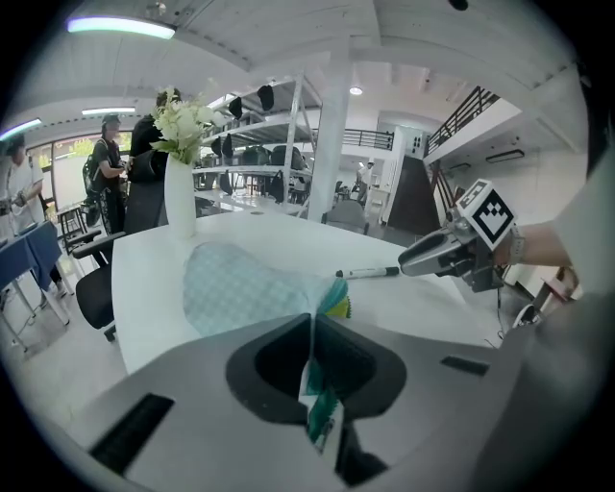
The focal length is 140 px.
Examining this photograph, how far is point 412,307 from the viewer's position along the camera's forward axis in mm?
192

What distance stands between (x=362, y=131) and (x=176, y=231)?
7264 mm

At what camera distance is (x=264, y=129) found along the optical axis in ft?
3.789

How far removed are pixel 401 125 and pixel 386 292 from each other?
765.8 cm

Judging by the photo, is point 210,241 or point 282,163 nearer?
point 210,241

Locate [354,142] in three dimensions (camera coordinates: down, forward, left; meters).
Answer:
(-4.425, 5.382, -1.914)

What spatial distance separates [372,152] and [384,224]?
156.98 inches

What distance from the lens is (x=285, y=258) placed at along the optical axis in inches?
11.28

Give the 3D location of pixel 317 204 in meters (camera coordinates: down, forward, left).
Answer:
(-0.452, 1.580, -0.086)

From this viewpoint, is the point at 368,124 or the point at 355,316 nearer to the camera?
the point at 355,316

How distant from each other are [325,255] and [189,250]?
0.296 metres

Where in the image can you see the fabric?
(240, 288)

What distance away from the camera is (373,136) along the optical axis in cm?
504.8

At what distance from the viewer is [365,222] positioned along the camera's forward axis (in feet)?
4.993

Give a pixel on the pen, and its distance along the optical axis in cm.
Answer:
(370, 272), 25.5 cm

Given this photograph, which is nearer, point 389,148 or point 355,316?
point 355,316

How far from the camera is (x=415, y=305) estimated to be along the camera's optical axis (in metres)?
0.197

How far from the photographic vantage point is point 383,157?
5028 millimetres

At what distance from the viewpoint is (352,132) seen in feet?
17.118
